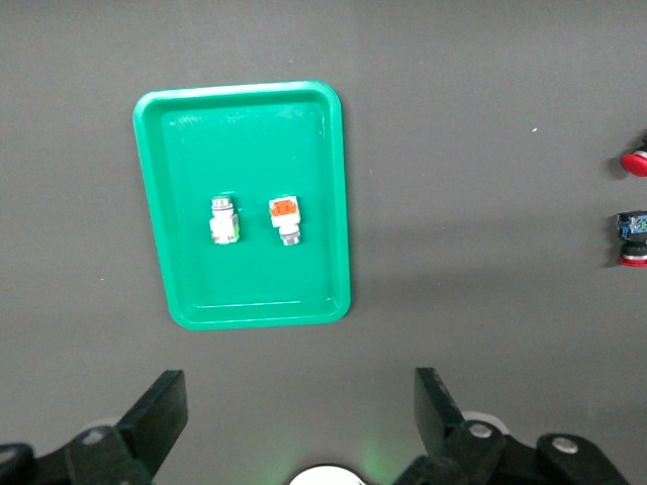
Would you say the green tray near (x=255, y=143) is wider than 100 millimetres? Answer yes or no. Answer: yes
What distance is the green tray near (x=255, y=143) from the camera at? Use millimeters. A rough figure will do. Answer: about 526 millimetres
